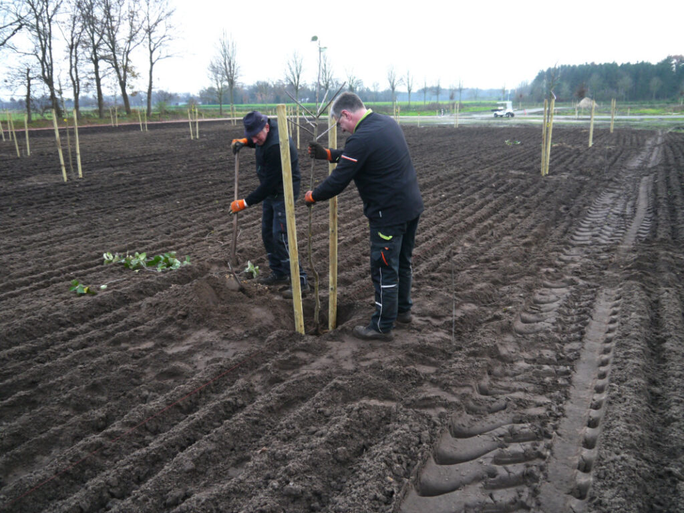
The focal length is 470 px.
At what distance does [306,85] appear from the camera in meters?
29.4

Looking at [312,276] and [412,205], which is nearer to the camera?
[412,205]

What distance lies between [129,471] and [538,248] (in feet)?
19.5

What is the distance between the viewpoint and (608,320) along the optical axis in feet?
14.9

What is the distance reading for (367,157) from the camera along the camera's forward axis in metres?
3.88

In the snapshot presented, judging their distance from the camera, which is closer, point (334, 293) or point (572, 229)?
point (334, 293)

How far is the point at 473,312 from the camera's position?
4758mm

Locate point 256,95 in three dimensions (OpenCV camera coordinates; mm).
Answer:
(-12953, -24534, 70875)

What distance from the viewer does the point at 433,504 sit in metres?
2.51

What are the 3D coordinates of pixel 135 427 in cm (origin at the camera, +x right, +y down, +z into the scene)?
(-137, 114, 310)

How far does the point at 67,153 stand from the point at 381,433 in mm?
18617

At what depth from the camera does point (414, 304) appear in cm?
499

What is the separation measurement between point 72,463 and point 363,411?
5.94ft

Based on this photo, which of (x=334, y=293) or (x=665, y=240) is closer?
(x=334, y=293)

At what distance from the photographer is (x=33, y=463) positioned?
287 cm

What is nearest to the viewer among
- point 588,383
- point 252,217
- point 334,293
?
point 588,383

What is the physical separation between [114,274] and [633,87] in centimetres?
7029

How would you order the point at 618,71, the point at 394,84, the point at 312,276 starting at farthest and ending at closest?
the point at 618,71 > the point at 394,84 > the point at 312,276

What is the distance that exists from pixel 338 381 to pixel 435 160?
12830mm

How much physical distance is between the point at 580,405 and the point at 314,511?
6.72 ft

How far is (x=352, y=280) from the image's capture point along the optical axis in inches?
221

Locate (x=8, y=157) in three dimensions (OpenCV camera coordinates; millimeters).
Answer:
(-11634, -3459, 16250)

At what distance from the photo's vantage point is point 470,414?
10.7 ft
